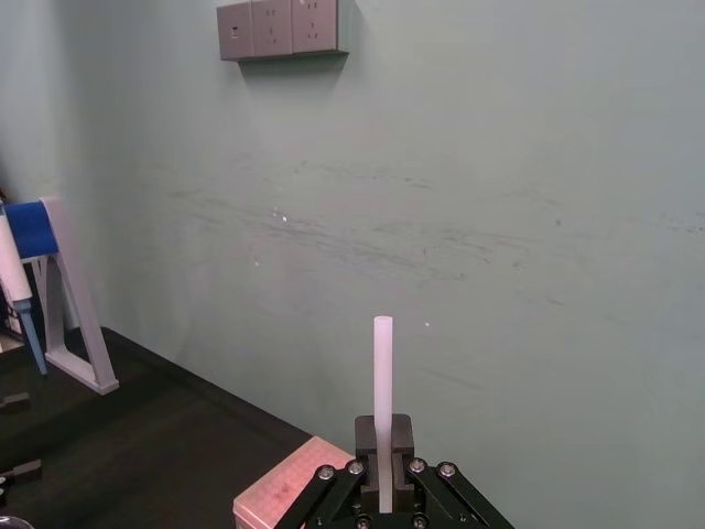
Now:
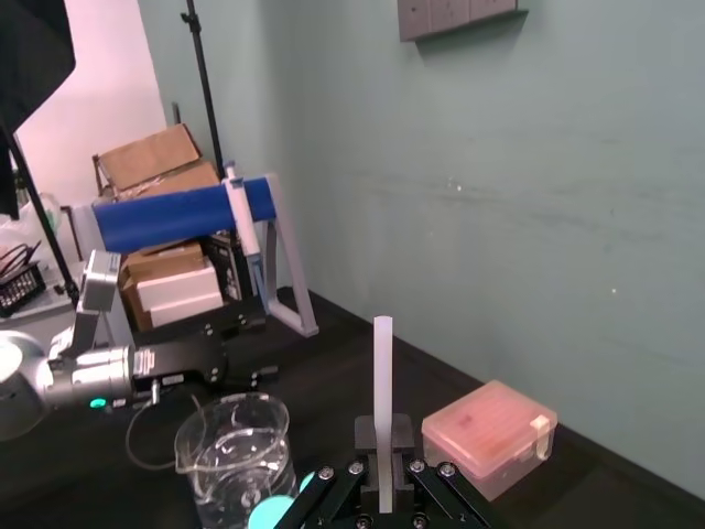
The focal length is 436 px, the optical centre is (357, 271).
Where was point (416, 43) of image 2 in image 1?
[240, 65]
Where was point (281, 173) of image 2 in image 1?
[83, 186]
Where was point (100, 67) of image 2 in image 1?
out of view
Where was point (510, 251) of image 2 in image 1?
[335, 285]
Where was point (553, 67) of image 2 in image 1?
[371, 111]
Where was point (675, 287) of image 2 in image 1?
[475, 321]
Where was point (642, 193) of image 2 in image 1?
[448, 236]
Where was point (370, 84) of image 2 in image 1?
[189, 99]
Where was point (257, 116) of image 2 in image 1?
[49, 115]
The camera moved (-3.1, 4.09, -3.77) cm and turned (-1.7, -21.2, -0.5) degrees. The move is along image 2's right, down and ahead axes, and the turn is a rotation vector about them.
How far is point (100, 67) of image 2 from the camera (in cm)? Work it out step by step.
Match in image 1: out of view, so can't triangulate
Estimated depth: about 223.5 cm
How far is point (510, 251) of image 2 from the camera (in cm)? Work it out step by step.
Match in image 1: (335, 285)
Lens distortion: small
Without the rotation = (335, 285) rotated by (1.7, 21.2, 0.5) degrees = (501, 273)
Disparity in y = 273 - 251 = 22 px
Pixels from centre = 273 - 271 = 2 px
Depth = (focal length * move down - pixels from centre * move ahead) / disparity = (436 * 4.09 - 2 * (-3.77)) / 22 = (1783.24 - (-7.54)) / 22 = 1790.78 / 22 = 81.4 cm
